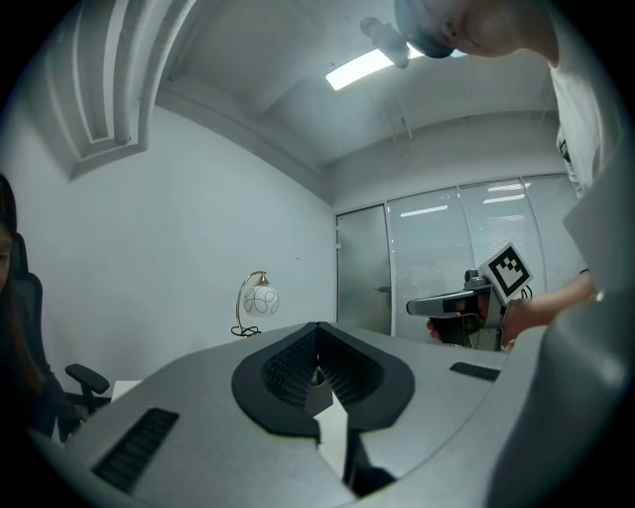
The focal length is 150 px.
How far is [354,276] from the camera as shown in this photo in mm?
2338

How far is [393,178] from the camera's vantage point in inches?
83.89

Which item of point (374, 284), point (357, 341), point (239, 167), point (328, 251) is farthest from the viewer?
point (328, 251)

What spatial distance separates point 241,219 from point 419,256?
2.179 metres

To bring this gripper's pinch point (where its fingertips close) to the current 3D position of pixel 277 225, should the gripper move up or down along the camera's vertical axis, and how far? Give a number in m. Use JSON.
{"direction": "up", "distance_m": 0.359}

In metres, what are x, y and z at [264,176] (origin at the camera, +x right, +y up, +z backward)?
(-0.614, 0.887, -1.582)

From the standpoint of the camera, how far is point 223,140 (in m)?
1.179

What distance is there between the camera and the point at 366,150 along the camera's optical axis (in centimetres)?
250.1

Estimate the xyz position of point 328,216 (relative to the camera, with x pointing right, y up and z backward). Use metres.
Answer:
(0.206, 0.625, -2.589)

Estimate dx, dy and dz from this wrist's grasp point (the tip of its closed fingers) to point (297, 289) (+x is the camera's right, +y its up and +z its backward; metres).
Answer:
(-0.256, -0.405, -1.698)

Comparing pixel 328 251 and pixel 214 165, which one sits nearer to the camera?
pixel 214 165

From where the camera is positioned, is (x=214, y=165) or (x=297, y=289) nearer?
(x=214, y=165)

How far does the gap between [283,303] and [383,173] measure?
2.519 meters

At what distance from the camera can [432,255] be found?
1.685m

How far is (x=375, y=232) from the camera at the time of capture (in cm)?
222.9

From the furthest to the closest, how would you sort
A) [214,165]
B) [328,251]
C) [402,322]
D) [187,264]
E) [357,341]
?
[328,251], [402,322], [214,165], [187,264], [357,341]

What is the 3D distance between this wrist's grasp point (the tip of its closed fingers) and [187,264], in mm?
1285

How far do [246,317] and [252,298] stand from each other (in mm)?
995

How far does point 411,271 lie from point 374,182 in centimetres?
157.6

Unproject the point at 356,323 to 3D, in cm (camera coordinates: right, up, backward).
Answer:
(61.9, -112.8, -217.6)

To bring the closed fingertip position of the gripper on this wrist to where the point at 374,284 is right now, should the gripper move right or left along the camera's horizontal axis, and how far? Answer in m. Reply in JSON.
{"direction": "right", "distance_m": 0.842}

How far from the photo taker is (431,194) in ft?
5.806

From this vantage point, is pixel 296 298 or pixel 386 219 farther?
pixel 386 219

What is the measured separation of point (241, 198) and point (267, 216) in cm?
33.7

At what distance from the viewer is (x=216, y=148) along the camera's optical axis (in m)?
1.127

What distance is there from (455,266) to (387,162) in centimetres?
195.5

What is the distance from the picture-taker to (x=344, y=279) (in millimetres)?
2438
